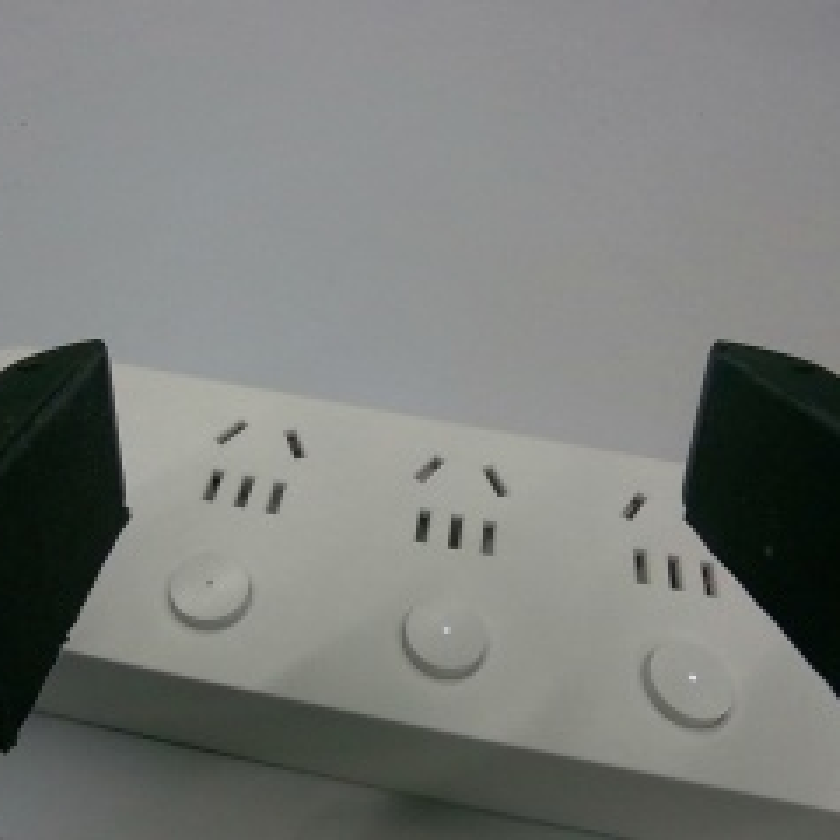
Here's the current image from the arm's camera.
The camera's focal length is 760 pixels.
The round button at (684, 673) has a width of 1.5 cm.
